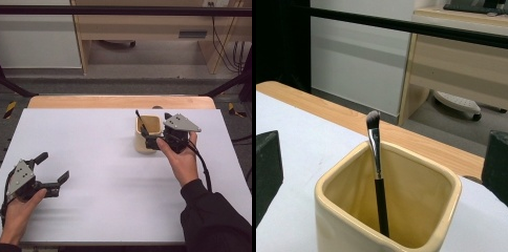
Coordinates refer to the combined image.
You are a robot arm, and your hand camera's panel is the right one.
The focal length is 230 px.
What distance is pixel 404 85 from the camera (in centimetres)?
144.5

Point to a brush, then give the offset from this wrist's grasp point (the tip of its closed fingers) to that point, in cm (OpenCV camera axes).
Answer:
[377, 173], offset (-0.3, 3.1, 6.9)

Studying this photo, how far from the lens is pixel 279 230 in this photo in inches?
8.87

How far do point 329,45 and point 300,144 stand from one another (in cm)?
141.1

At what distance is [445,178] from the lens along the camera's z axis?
0.167 m

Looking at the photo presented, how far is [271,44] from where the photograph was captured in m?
1.206

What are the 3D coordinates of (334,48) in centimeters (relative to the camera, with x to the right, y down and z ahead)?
(-33.9, -54.6, 158.6)

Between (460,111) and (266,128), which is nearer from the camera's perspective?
(266,128)

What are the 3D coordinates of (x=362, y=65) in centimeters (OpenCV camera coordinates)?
(-13.4, -40.7, 153.0)

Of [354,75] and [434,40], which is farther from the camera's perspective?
[354,75]

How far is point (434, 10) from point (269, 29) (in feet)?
2.894

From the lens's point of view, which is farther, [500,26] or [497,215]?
[500,26]

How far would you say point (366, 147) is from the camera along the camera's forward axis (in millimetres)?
183

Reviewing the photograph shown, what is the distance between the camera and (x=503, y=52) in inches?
44.66

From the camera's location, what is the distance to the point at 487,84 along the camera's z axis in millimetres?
1237

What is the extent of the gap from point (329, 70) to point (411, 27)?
878 mm

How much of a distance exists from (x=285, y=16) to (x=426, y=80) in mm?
882

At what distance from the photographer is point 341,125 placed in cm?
44.2
